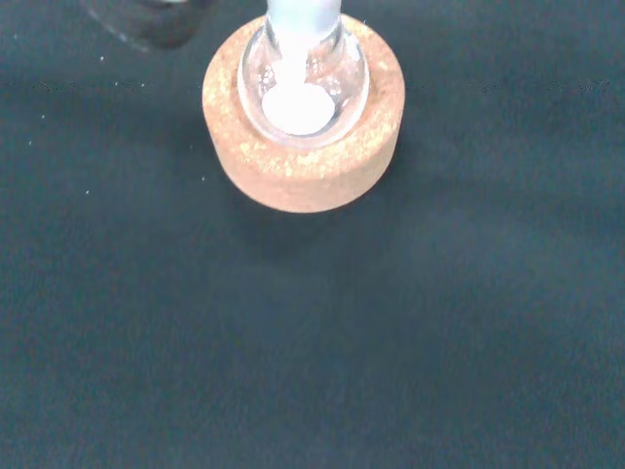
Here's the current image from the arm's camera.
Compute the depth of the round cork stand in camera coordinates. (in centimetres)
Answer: 22.3
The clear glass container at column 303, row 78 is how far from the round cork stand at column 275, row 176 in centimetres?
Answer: 3.7
